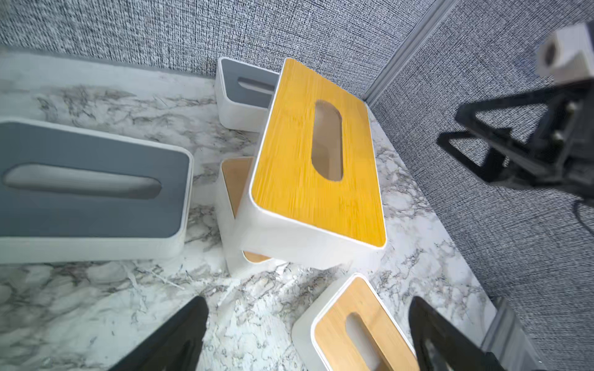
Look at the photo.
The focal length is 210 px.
The forward distance from the fingertips along the approach axis to the yellow-lidded tissue box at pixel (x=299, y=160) is 4.2 inches.
The gripper's vertical error to the yellow-lidded tissue box, expressed in its own frame, is 1.1 inches up.
